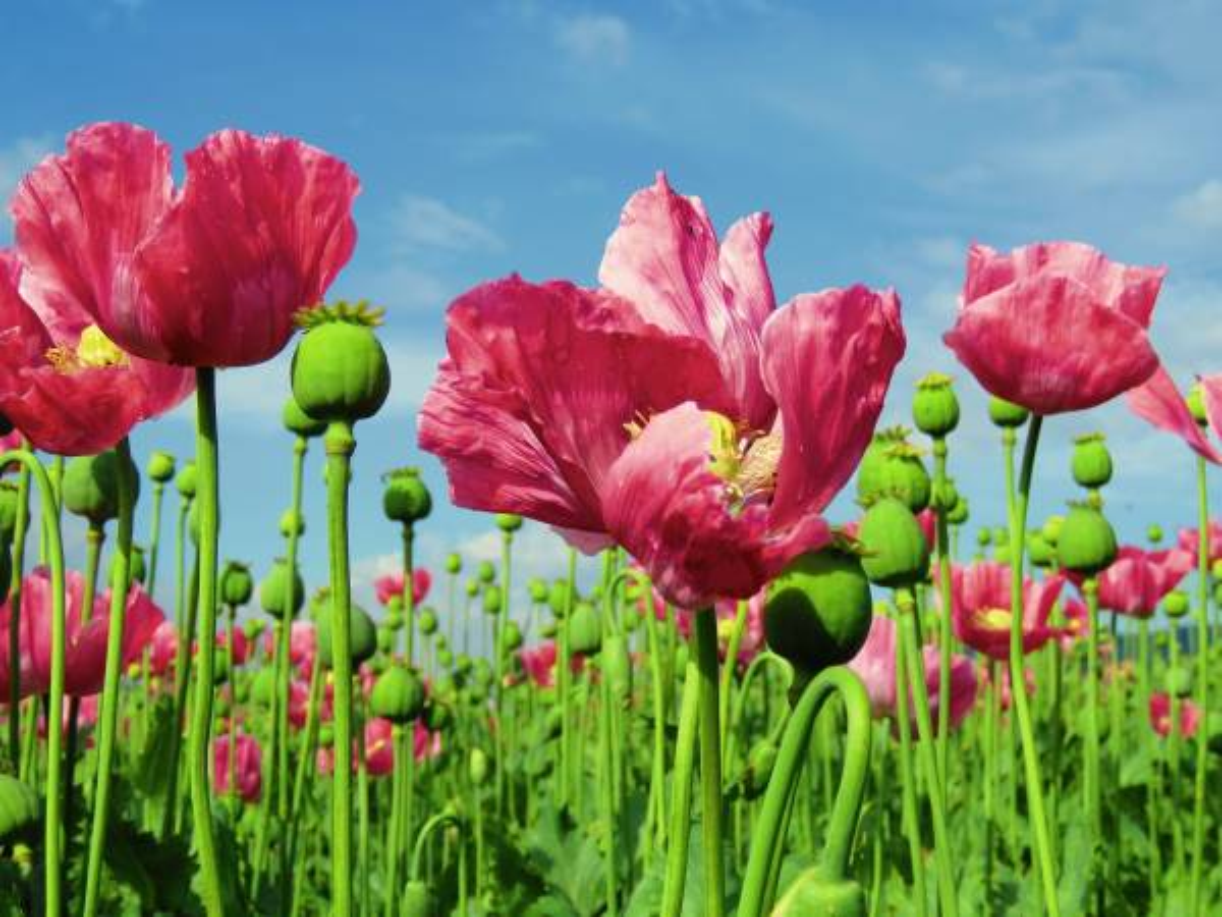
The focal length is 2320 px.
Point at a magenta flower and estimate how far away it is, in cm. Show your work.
Location: (664, 402)
Opposite edges: (428, 398), (880, 402)
Apparent span = √((880 − 428)² + (402 − 398)²) = 452 px
Real span ≈ 9.5 cm
Depth = focal length × real span ÷ apparent span = 2320 × 9.5 ÷ 452 = 48.8 cm
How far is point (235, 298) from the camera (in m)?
0.61
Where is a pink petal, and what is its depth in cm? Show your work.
Location: (697, 284)
Opposite edges: (634, 194), (770, 422)
Apparent span = √((770 − 634)² + (422 − 194)²) = 265 px
Real span ≈ 5.9 cm
Depth = focal length × real span ÷ apparent span = 2320 × 5.9 ÷ 265 = 51.7 cm
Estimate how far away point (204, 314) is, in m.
0.61
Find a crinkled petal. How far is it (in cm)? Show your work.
Location: (827, 388)
Opposite edges: (795, 520), (852, 288)
Apparent span = √((852 − 795)² + (520 − 288)²) = 239 px
Real span ≈ 5.0 cm
Depth = focal length × real span ÷ apparent span = 2320 × 5.0 ÷ 239 = 48.5 cm
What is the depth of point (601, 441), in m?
0.50
